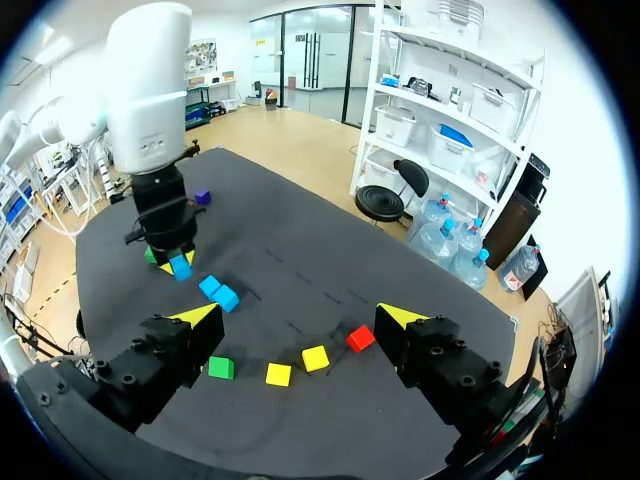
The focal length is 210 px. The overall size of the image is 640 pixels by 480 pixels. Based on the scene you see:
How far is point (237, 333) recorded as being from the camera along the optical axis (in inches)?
11.86

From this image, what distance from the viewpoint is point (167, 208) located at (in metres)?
0.21

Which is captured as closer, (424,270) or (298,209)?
(424,270)

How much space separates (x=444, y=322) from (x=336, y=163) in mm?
2286

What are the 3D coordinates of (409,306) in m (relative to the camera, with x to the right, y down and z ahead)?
(0.194, 0.138, 0.346)

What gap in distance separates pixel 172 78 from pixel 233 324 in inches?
13.84

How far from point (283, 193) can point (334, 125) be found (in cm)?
307.4

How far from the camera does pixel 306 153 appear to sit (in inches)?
91.32

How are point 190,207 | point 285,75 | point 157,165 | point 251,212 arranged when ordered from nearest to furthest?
point 157,165 → point 190,207 → point 251,212 → point 285,75

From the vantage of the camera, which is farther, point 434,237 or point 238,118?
point 238,118

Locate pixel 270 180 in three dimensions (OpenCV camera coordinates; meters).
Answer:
(-0.103, -0.152, 0.597)

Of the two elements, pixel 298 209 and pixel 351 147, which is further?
pixel 351 147

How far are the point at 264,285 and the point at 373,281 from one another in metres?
0.20

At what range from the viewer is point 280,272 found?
0.39 metres

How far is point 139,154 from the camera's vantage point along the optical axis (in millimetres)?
153

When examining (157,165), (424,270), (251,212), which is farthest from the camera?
(251,212)

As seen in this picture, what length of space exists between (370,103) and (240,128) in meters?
2.31

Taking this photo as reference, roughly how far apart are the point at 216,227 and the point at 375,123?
330.8cm

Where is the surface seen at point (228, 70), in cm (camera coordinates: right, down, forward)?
(-154.8, -324.6, 308.5)

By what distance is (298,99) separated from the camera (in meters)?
3.43

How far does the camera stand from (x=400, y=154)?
1.28m

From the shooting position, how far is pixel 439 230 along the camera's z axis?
100.3 cm

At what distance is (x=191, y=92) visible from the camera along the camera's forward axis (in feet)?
8.89
